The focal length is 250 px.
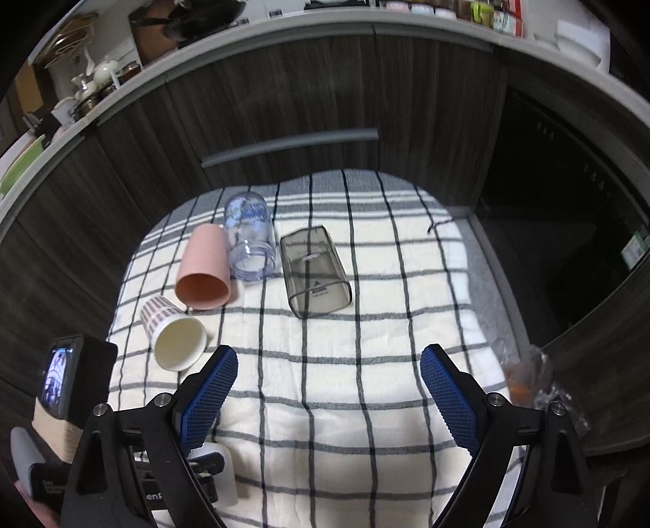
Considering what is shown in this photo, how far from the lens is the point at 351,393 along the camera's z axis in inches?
9.36

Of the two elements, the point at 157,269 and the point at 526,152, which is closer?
the point at 157,269

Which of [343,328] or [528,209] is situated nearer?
[343,328]

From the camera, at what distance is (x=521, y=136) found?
46.6 centimetres

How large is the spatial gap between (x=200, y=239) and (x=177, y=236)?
0.163 metres

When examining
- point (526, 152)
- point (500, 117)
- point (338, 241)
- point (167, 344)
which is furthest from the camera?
point (500, 117)

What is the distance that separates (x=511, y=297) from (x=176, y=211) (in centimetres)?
99.5

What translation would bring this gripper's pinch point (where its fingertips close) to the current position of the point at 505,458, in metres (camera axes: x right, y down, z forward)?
(0.046, 0.012, -0.088)

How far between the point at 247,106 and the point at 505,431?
81.3 cm

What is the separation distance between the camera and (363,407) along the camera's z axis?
228 mm

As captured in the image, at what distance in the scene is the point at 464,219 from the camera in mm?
978

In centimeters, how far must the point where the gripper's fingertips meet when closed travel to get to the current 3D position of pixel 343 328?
15.4

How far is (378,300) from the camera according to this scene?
296 millimetres

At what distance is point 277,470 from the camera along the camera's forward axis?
0.195 m

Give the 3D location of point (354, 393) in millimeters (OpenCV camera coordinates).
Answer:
(26, 118, 237)

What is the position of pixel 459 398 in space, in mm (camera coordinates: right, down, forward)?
(45, 42, 72)

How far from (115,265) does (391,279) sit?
0.968m

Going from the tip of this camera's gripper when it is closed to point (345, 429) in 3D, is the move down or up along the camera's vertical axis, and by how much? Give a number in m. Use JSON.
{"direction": "down", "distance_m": 0.113}

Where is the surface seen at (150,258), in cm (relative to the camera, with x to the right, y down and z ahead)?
(-34.3, -4.1, 39.2)

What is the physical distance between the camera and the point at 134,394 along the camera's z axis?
24.5 centimetres

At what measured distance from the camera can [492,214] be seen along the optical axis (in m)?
0.747

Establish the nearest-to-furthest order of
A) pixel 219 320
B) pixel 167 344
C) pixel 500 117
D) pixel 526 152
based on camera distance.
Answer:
pixel 167 344 → pixel 219 320 → pixel 526 152 → pixel 500 117

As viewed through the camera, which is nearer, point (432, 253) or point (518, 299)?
point (432, 253)

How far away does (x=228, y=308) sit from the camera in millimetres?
312

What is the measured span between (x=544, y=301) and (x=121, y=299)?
99.8cm

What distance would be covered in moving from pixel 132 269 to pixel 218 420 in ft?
1.170

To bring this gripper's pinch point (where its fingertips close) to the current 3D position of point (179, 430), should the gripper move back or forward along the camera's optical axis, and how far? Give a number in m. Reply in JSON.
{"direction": "back", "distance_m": 0.071}
